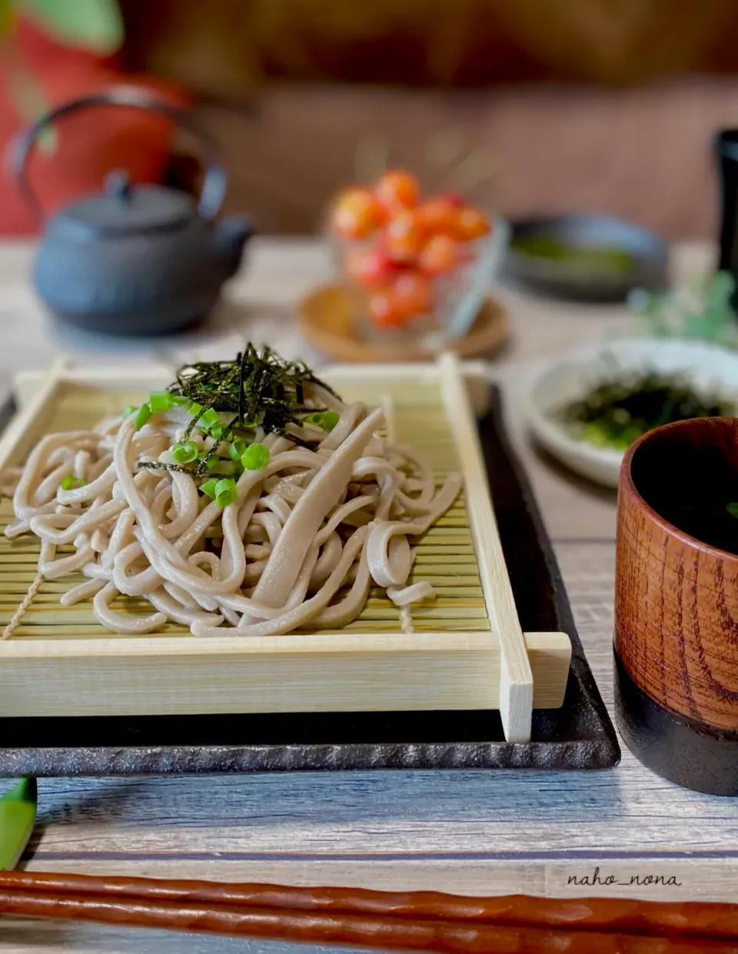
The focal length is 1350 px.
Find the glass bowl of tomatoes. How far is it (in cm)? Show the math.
Location: (413, 260)
Opposite edges: (347, 189), (471, 324)
Apparent size = √((471 - 347)² + (324 - 189)²) = 183 px
Real size ≈ 11.9 cm
Depth = focal length · real size / apparent size = 1350 · 11.9 / 183 = 87.8 cm
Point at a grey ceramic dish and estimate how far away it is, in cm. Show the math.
Location: (575, 271)
Opposite edges: (506, 257), (666, 260)
Apparent size = √((666 - 506)² + (260 - 257)²) = 160 px
Real size ≈ 11.3 cm
Depth = focal length · real size / apparent size = 1350 · 11.3 / 160 = 95.3 cm
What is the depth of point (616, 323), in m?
0.92
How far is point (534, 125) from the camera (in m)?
1.26
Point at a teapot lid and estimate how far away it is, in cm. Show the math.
Location: (126, 211)
Opposite edges: (51, 221), (193, 203)
Apparent size = √((193 - 51)² + (221 - 203)²) = 143 px
Real size ≈ 9.0 cm
Depth = focal length · real size / apparent size = 1350 · 9.0 / 143 = 85.0 cm
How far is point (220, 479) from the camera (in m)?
0.61
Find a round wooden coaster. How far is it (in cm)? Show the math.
Location: (351, 347)
Opposite edges: (301, 327), (503, 340)
Apparent size = √((503 - 301)² + (340 - 327)²) = 202 px
Real size ≈ 13.1 cm
Depth = focal length · real size / apparent size = 1350 · 13.1 / 202 = 87.5 cm
